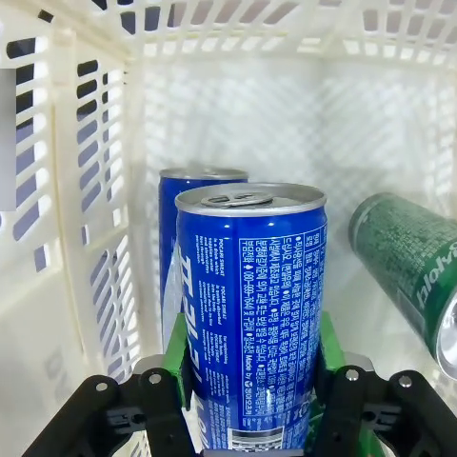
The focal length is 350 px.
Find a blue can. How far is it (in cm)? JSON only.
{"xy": [252, 238], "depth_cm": 9.7}
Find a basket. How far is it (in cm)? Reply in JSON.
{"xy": [354, 99], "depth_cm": 19.9}
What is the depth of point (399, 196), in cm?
21.2
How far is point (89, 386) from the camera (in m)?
0.094
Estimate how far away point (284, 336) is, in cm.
10.4
